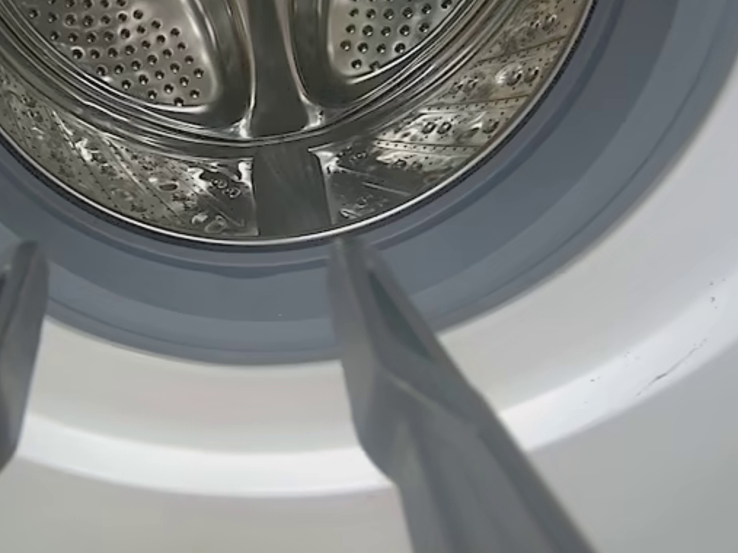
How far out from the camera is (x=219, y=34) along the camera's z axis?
0.64 metres

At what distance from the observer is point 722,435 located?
1.367ft

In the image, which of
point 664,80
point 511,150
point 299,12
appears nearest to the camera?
point 664,80

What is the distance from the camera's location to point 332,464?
0.41m

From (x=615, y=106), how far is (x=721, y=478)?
236 mm

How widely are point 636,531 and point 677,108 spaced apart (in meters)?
0.28

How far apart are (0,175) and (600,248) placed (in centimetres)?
28.6

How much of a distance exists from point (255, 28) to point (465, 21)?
0.628ft

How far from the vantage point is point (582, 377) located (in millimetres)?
400

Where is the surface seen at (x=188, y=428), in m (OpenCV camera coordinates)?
(-0.099, 0.085, 0.391)

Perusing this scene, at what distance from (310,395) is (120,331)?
108 mm

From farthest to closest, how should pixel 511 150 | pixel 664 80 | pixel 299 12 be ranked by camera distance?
pixel 299 12
pixel 511 150
pixel 664 80

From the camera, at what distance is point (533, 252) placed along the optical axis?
0.34 meters

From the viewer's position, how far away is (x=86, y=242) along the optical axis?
35.5 centimetres

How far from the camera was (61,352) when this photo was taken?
0.34 metres

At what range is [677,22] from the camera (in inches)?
11.14

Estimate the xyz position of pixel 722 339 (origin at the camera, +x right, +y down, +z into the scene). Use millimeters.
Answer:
(155, 28, 370)

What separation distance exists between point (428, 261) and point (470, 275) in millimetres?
28

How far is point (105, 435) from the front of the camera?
38.1cm

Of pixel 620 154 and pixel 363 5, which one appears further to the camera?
pixel 363 5

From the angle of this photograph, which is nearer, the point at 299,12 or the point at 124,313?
the point at 124,313

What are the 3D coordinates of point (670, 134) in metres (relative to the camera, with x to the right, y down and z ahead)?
(0.116, -0.057, 0.312)
